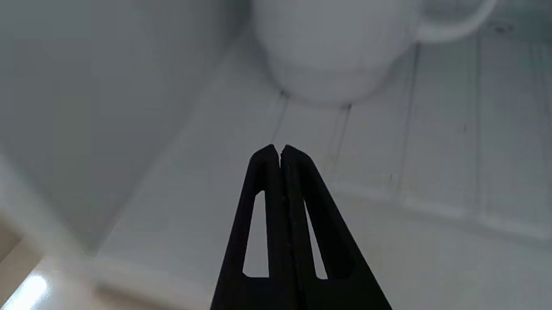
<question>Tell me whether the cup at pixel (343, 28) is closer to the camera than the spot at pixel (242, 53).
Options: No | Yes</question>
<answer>Yes</answer>
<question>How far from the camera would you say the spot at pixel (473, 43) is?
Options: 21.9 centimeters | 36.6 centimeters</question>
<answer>21.9 centimeters</answer>
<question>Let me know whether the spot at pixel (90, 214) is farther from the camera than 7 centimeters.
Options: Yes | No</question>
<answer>Yes</answer>
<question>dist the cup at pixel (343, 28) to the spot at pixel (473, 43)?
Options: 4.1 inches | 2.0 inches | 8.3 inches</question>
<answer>4.1 inches</answer>
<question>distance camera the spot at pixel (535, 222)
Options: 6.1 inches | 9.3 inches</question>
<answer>6.1 inches</answer>
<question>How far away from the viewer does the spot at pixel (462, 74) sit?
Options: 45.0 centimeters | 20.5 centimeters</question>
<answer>20.5 centimeters</answer>
